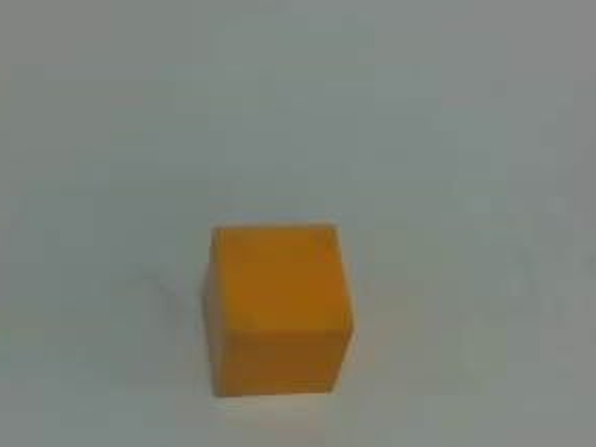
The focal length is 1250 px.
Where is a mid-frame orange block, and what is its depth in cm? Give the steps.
Position in the image: (280, 307)
Edges: (277, 227), (281, 394)
Size in the image = sqrt((281 - 277)^2 + (394 - 227)^2) = 167 px
True size: about 5.2 cm
Depth = focal length * true size / size in the image = 1250 * 5.2 / 167 = 38.9 cm
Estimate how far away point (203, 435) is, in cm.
37.9
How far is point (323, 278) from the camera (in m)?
0.37
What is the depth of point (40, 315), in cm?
40.1
